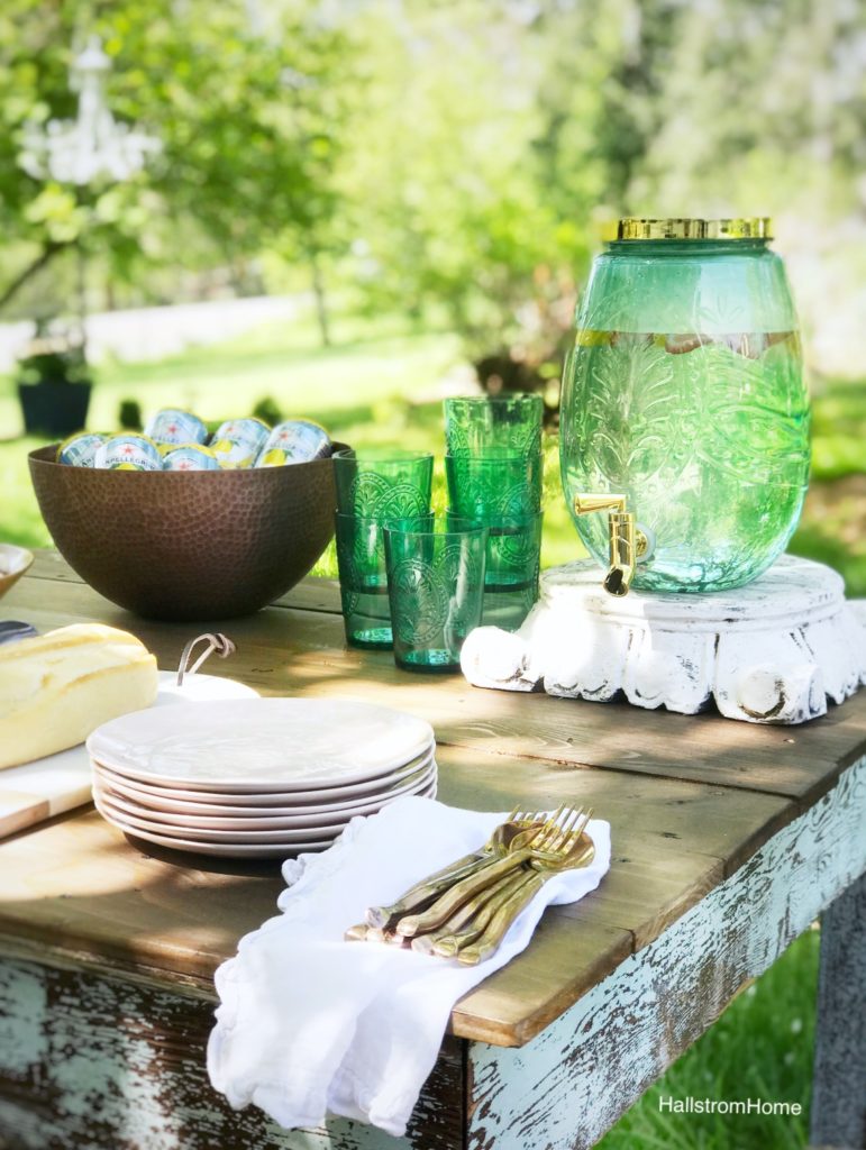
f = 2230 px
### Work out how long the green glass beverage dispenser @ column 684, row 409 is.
Approx. 31 centimeters

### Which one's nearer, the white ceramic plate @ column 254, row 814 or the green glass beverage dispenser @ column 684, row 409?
The white ceramic plate

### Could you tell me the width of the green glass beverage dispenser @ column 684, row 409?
Approx. 20 centimeters

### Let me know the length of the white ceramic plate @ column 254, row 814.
Approx. 22 centimeters

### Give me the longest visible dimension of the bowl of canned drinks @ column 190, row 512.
Approx. 27 centimeters

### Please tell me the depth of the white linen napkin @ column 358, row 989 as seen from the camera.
Approx. 130 centimeters

